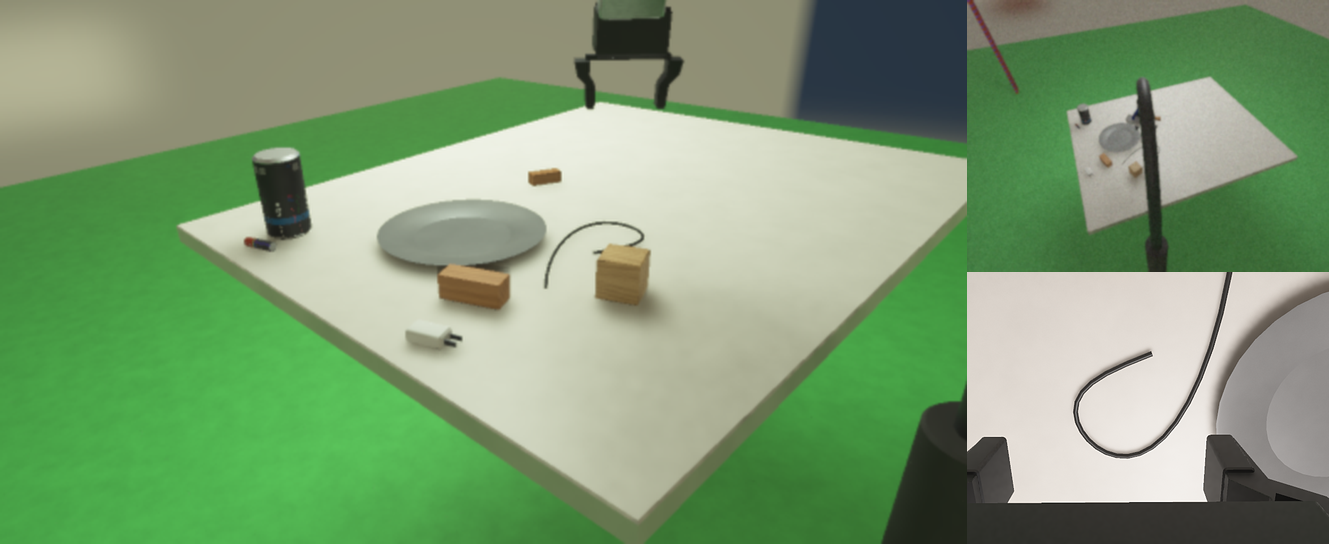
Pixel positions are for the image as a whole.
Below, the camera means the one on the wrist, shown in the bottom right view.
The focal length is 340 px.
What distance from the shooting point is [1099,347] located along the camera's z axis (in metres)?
0.305

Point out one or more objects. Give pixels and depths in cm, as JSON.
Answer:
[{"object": "plate", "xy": [1307, 398], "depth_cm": 33.2}]

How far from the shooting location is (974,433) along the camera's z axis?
0.329 metres

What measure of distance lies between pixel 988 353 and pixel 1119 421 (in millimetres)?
136

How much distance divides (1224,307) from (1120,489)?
208mm

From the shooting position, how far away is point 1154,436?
342 millimetres

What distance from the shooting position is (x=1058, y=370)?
310 mm

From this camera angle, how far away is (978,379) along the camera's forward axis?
1.013ft

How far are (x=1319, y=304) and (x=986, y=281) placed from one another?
0.279 metres

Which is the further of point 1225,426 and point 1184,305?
point 1225,426

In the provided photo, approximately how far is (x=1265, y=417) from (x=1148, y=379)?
119 millimetres

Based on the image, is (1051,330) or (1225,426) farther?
(1225,426)

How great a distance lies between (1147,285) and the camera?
28.8 cm

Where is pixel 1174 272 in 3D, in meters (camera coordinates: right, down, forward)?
(0.022, -0.113, 0.286)

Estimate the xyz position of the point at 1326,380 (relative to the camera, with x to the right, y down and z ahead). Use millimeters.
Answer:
(165, -25, 326)

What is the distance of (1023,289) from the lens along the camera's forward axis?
28.3cm

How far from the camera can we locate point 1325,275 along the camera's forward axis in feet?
0.968
